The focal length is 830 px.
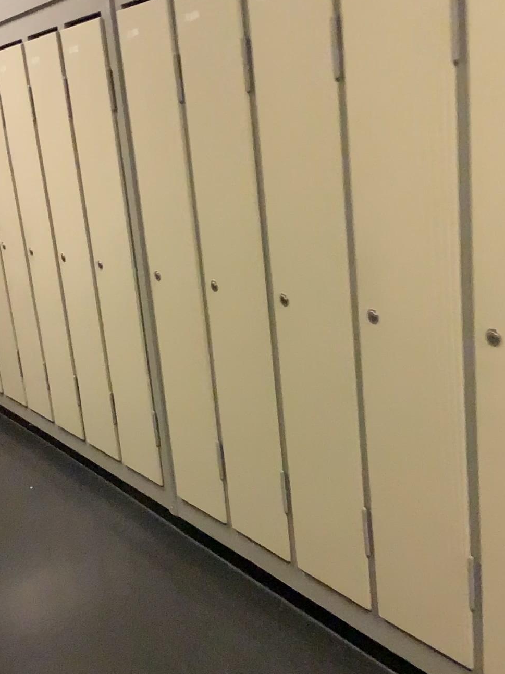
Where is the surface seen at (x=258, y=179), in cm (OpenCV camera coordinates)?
(1, -40, 209)

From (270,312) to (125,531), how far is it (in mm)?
1243

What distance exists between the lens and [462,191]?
1595mm

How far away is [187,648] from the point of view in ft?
7.54

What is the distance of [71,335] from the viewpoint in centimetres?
330

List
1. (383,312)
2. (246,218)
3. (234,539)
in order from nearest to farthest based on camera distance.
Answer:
(383,312) → (246,218) → (234,539)

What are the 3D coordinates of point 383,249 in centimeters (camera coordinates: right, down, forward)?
(28, -19, 180)

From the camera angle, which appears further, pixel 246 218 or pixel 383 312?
pixel 246 218

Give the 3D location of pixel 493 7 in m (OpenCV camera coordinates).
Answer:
(0.42, -0.57, 1.45)

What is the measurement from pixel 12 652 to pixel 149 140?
1.54 meters

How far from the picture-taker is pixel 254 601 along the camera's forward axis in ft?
8.21

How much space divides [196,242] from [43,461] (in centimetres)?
170

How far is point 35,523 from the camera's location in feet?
10.2

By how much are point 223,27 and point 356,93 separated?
507 mm

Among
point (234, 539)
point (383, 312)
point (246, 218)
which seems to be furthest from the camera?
point (234, 539)

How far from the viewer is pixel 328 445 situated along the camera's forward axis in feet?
6.95

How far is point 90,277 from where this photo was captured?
303 centimetres

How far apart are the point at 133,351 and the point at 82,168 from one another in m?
0.67

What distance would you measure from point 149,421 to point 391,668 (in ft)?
3.89

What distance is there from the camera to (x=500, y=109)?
4.87ft

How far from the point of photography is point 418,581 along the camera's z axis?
6.42 feet

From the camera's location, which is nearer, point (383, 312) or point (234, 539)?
point (383, 312)
